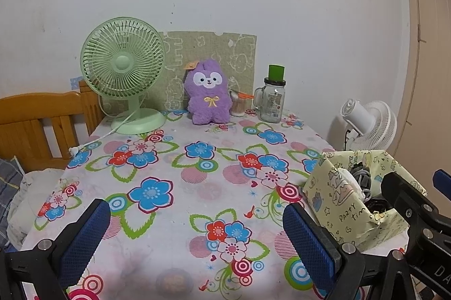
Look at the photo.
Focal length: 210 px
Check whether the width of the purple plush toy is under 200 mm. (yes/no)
Yes
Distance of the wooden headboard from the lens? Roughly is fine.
Its depth is about 627 mm.
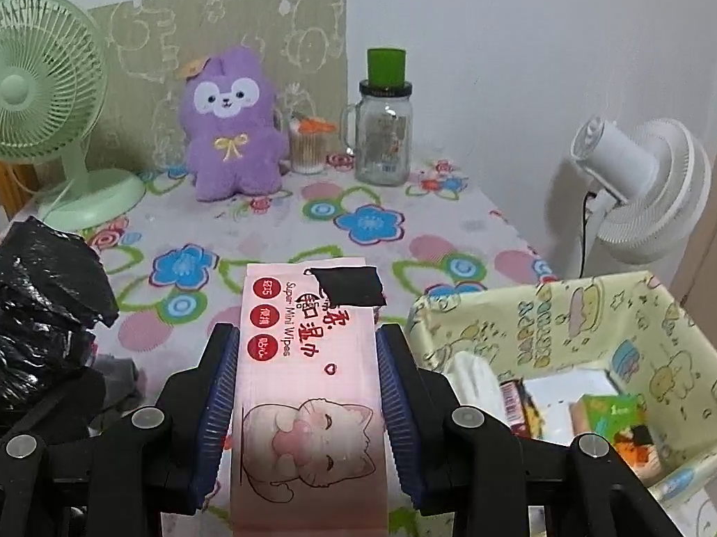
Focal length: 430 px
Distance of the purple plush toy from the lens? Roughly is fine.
Its depth is about 554 mm.
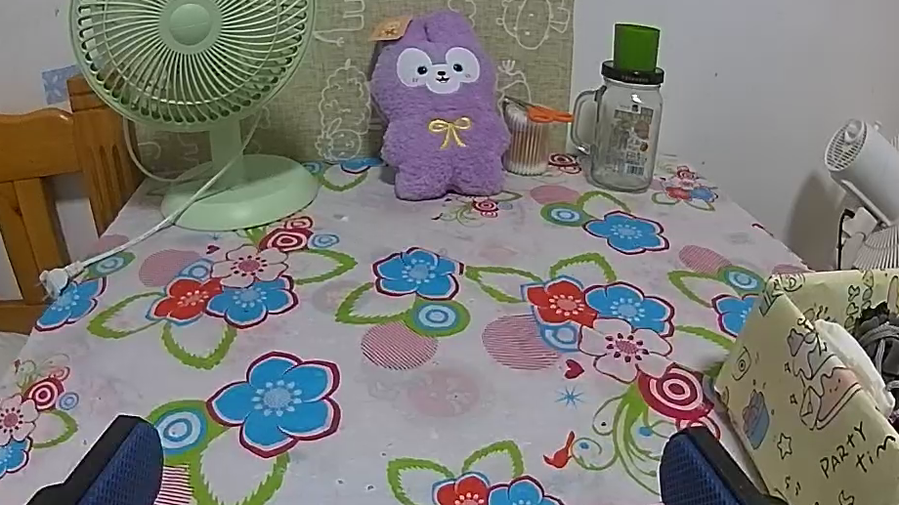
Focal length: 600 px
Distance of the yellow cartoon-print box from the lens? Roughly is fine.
Its depth is about 230 mm.
